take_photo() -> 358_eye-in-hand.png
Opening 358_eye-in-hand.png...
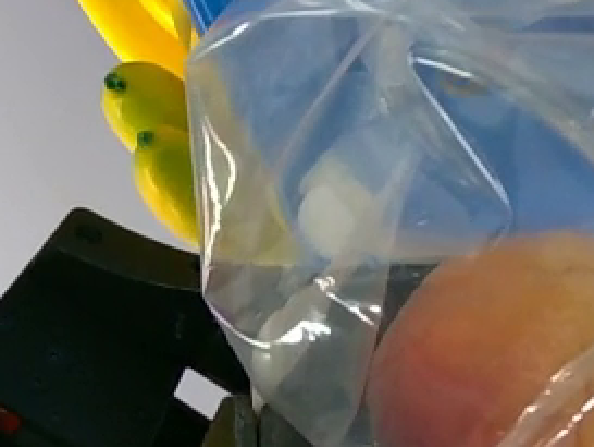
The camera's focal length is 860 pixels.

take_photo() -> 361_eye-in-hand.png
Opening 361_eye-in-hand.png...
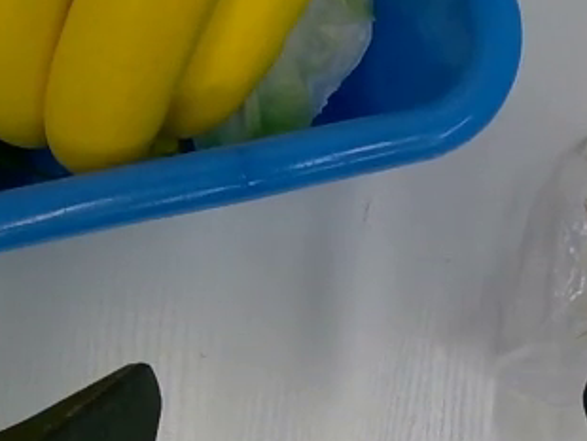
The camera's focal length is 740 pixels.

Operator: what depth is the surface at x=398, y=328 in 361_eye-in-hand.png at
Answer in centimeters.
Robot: The distance between the lens and the surface at x=398, y=328 in 361_eye-in-hand.png is 36.0 cm.
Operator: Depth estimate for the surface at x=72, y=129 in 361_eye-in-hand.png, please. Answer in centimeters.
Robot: The distance between the lens and the surface at x=72, y=129 in 361_eye-in-hand.png is 23.9 cm.
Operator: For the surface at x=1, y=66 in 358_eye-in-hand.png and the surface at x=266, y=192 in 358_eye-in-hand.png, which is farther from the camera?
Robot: Of the surface at x=1, y=66 in 358_eye-in-hand.png and the surface at x=266, y=192 in 358_eye-in-hand.png, the more remote from the camera is the surface at x=1, y=66 in 358_eye-in-hand.png.
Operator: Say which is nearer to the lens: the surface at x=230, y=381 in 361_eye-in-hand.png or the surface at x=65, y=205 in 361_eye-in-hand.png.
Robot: Between the surface at x=230, y=381 in 361_eye-in-hand.png and the surface at x=65, y=205 in 361_eye-in-hand.png, the one closer to the camera is the surface at x=65, y=205 in 361_eye-in-hand.png.
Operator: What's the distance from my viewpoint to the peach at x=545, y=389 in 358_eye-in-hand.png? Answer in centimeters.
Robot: Seen from the camera, the peach at x=545, y=389 in 358_eye-in-hand.png lies at a depth of 15.3 cm.
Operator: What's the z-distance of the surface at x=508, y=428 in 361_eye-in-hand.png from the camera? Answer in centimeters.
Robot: Relative to the camera, the surface at x=508, y=428 in 361_eye-in-hand.png sits at a depth of 35.4 cm.
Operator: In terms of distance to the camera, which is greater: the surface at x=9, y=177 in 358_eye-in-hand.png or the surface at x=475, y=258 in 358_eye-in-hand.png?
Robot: For the surface at x=9, y=177 in 358_eye-in-hand.png versus the surface at x=475, y=258 in 358_eye-in-hand.png, the deeper object is the surface at x=9, y=177 in 358_eye-in-hand.png.
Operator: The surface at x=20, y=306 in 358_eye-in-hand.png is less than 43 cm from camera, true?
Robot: yes
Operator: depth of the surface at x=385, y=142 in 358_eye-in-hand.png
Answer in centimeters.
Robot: The estimated depth of the surface at x=385, y=142 in 358_eye-in-hand.png from the camera is 17.8 cm.
